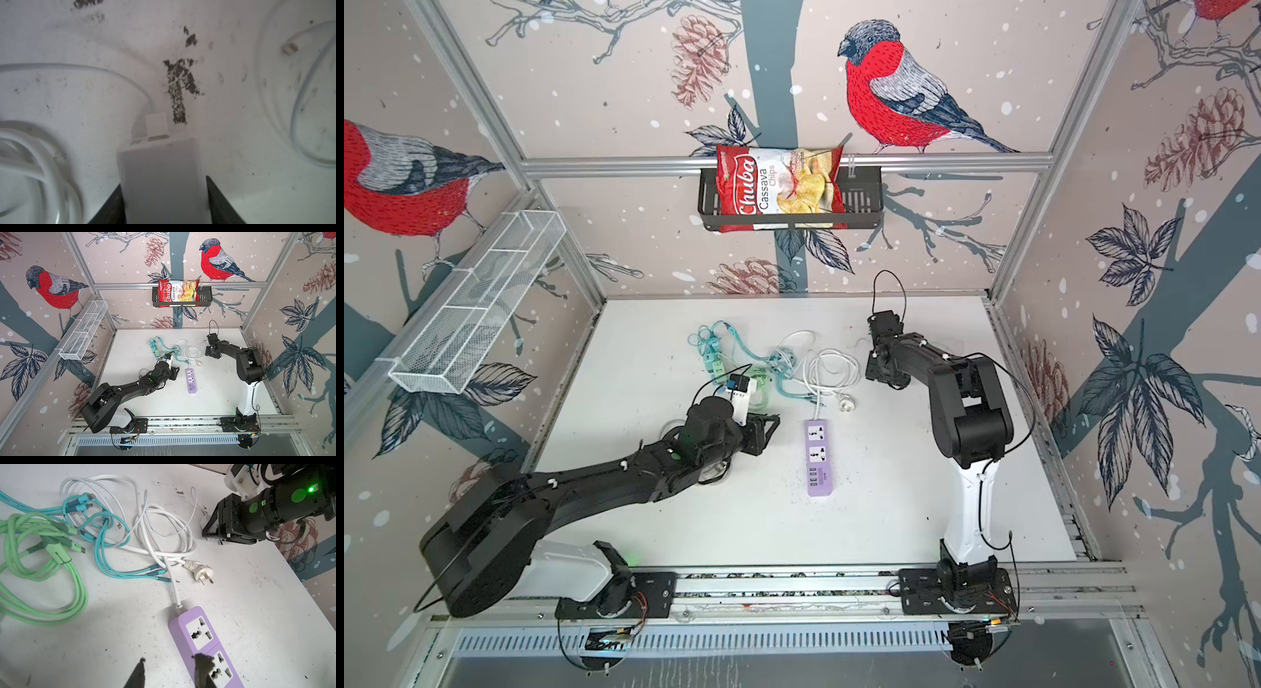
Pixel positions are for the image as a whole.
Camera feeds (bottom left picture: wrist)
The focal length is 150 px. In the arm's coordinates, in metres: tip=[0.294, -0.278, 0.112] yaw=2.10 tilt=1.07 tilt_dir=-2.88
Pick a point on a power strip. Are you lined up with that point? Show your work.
Power strip: pixel (205, 642)
Spot straight below the gripper: (131, 673)
Gap right in the image: about 0.088 m
Gap up in the image: about 0.034 m
Image right, in the arm's axes = (cos(yaw), sin(yaw)) = (cos(2.10), sin(2.10)) = (-0.505, 0.863)
Image up, in the arm's axes = (-sin(yaw), cos(yaw)) = (-0.863, -0.505)
Move = gap right * image right + gap up * image up = 0.088 * (-0.505, 0.863) + 0.034 * (-0.863, -0.505) = (-0.074, 0.059) m
New position = tip + move = (0.294, -0.278) + (-0.074, 0.059) = (0.220, -0.219) m
Length of the move = sqrt((-0.074)^2 + 0.059^2) = 0.095 m
Lined up (within 0.02 m)? 0.095 >= 0.02, so no
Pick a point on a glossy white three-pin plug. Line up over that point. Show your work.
Glossy white three-pin plug: pixel (203, 571)
Spot straight below the gripper: (131, 673)
Gap right in the image: about 0.105 m
Gap up in the image: about 0.148 m
Image right, in the arm's axes = (cos(yaw), sin(yaw)) = (cos(2.10), sin(2.10)) = (-0.505, 0.863)
Image up, in the arm's axes = (-sin(yaw), cos(yaw)) = (-0.863, -0.505)
Move = gap right * image right + gap up * image up = 0.105 * (-0.505, 0.863) + 0.148 * (-0.863, -0.505) = (-0.181, 0.016) m
New position = tip + move = (0.294, -0.278) + (-0.181, 0.016) = (0.113, -0.262) m
Length of the move = sqrt((-0.181)^2 + 0.016^2) = 0.182 m
Lined up to begin with (within 0.02 m)? 0.182 >= 0.02, so no
